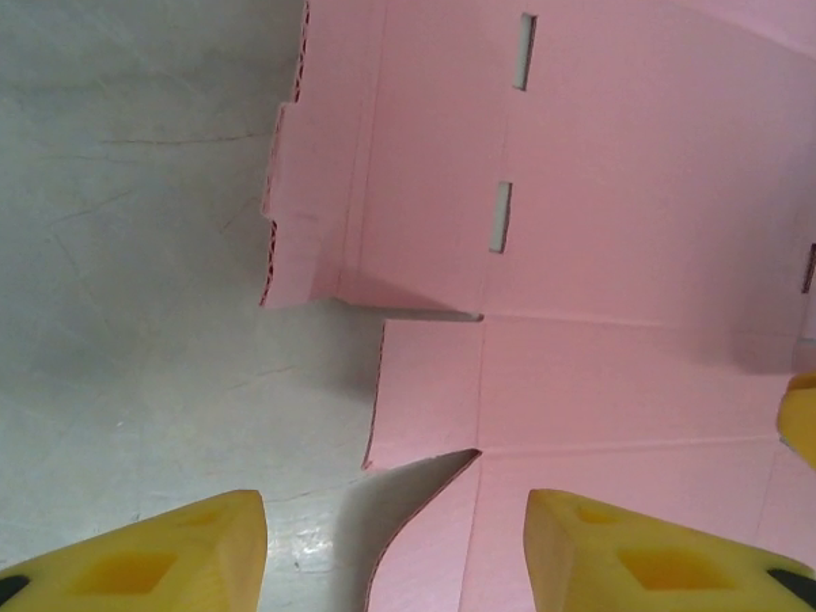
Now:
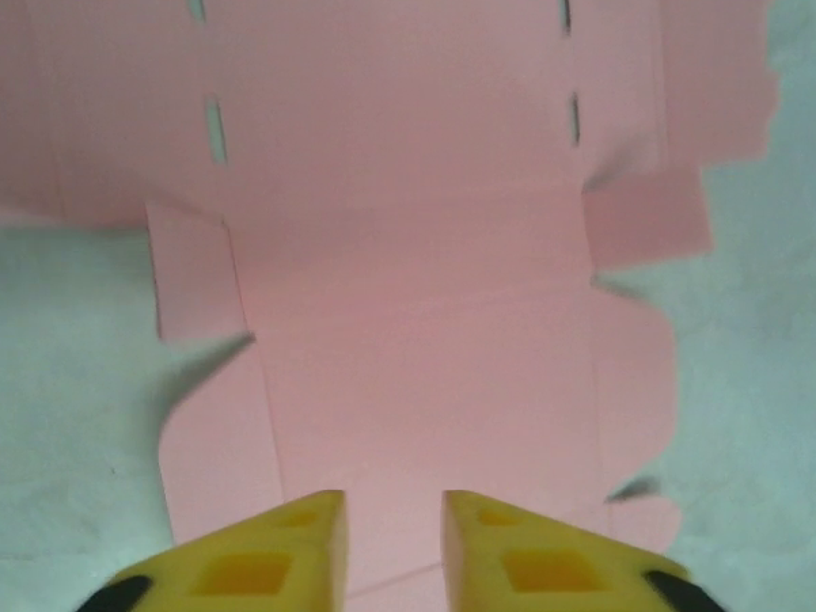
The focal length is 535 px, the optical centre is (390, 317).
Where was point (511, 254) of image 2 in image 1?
[722, 398]
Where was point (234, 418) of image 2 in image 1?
[437, 539]
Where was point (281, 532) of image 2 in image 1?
on the gripper
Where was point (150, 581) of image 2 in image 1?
on the gripper
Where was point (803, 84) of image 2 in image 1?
out of view
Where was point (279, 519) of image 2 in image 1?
on the gripper
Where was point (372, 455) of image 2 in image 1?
hidden
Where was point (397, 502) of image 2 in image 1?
out of view
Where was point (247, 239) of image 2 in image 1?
[500, 343]
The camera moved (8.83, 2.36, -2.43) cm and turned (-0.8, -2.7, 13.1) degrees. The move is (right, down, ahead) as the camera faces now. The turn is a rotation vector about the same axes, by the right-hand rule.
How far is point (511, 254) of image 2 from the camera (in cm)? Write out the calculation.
In image 1: (722, 398)
Lens distortion: small
Without the rotation = (722, 398) rotated by (0.8, 2.7, -13.1) degrees = (767, 310)
Disparity in x = 767 − 511 = 256 px
Pixels from centre = 767 − 390 = 377 px
Depth = (focal length × move right − pixels from centre × move ahead) ÷ disparity = (535 × 8.83 − 377 × (-2.43)) ÷ 256 = (4724.05 − (-916.11)) ÷ 256 = 5640.16 ÷ 256 = 22.0 cm
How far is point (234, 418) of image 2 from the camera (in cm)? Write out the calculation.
In image 1: (437, 539)
Lens distortion: small
Without the rotation = (437, 539) rotated by (0.8, 2.7, -13.1) degrees = (510, 513)
Disparity in x = 510 − 234 = 276 px
Pixels from centre = 510 − 390 = 120 px
Depth = (focal length × move right − pixels from centre × move ahead) ÷ disparity = (535 × 8.83 − 120 × (-2.43)) ÷ 276 = (4724.05 − (-291.6)) ÷ 276 = 5015.65 ÷ 276 = 18.2 cm
